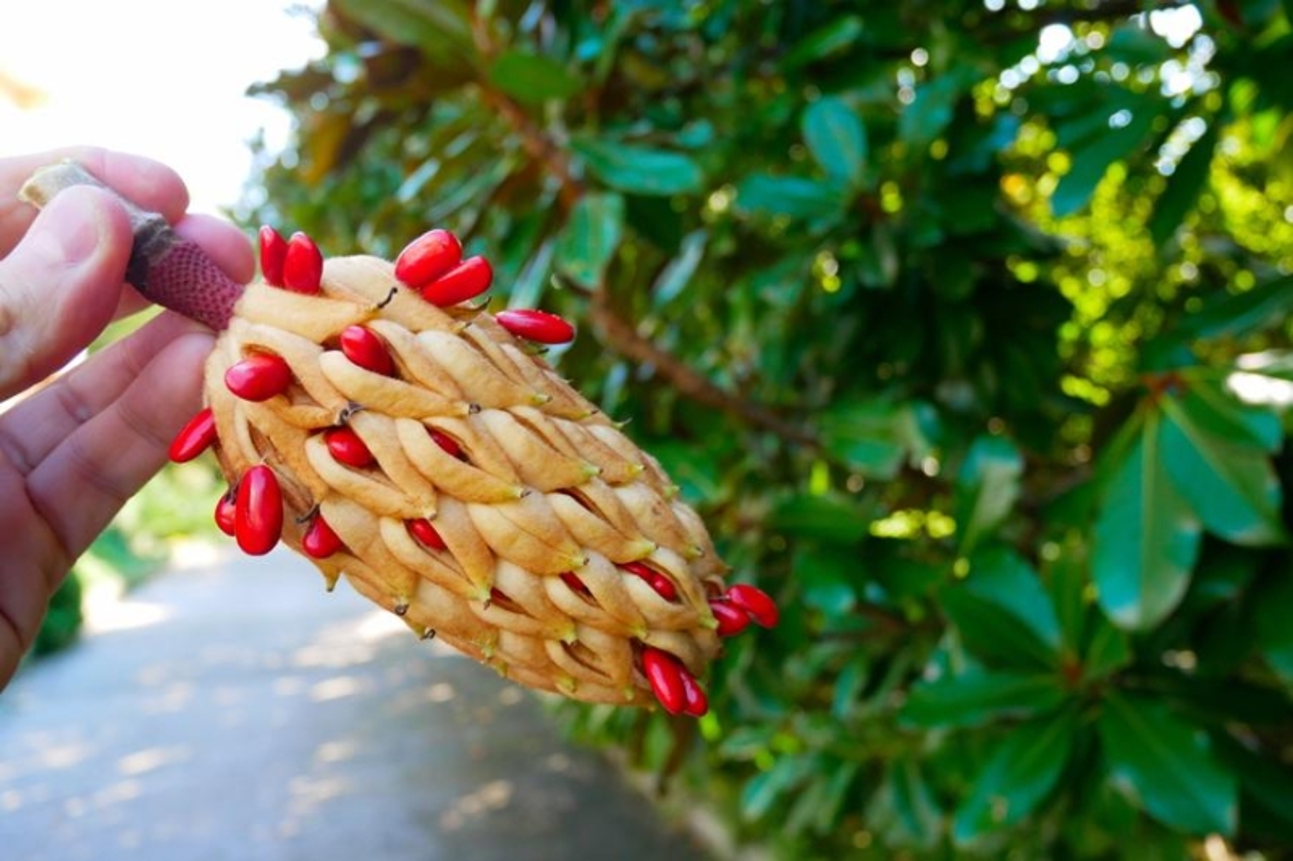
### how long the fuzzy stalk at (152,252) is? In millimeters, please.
36 millimeters

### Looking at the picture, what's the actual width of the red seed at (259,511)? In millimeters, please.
6 millimeters

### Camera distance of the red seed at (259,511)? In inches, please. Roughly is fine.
8 inches

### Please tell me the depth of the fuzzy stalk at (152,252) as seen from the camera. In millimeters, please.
221 millimeters

